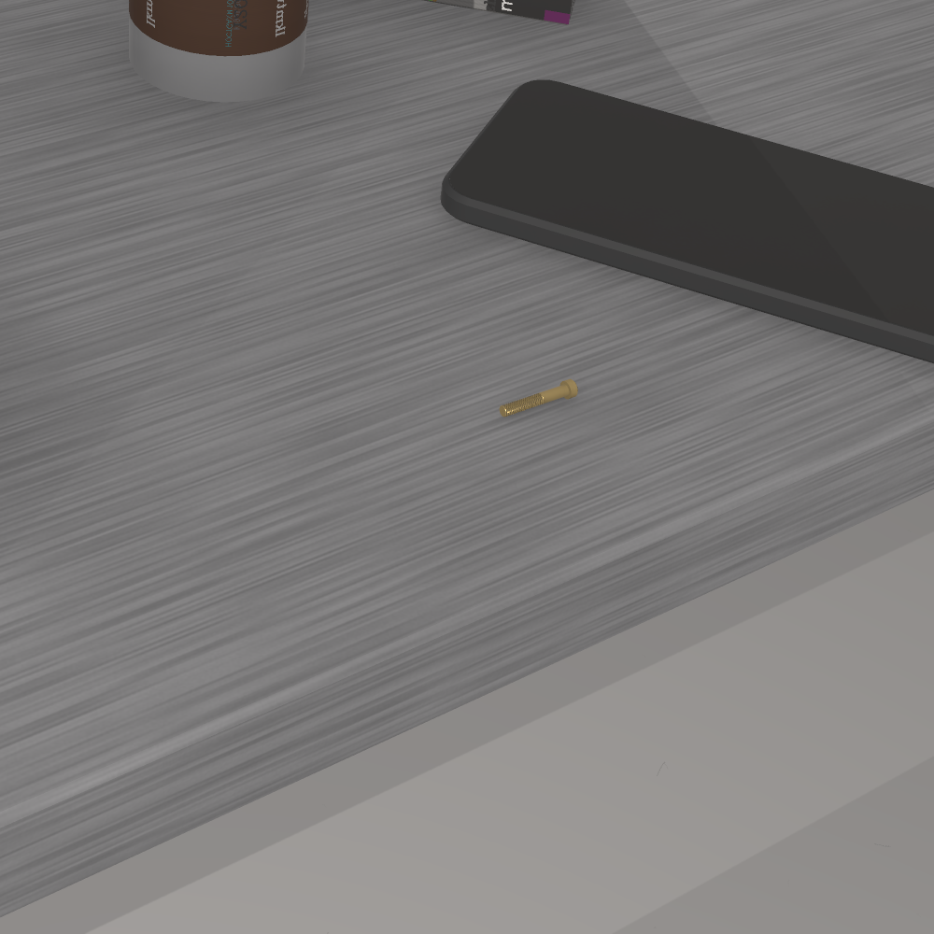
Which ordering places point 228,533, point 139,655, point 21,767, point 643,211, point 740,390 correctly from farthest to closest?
point 643,211 → point 740,390 → point 228,533 → point 139,655 → point 21,767

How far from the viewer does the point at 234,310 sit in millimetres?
543

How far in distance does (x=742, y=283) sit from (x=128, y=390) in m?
0.165

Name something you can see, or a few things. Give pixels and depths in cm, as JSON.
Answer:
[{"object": "bolt", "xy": [541, 398], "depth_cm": 52.2}]

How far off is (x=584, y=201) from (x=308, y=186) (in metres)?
0.076

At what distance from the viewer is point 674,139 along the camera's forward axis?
2.024 feet

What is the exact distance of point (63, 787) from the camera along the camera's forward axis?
0.414 meters

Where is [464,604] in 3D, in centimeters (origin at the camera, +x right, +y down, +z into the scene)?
(-0.1, 3.0, 46.6)

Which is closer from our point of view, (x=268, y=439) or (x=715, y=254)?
(x=268, y=439)

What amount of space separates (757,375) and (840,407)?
22 millimetres

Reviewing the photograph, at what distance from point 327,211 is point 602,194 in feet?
0.249

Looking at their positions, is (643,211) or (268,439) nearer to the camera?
(268,439)

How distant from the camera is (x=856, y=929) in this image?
1.565 meters

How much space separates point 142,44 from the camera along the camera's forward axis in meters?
0.621

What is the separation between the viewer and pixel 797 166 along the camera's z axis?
612 mm

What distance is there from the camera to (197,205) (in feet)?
1.899

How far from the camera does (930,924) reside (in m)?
1.577

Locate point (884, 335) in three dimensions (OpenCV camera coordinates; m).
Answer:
(0.109, -0.034, 0.556)
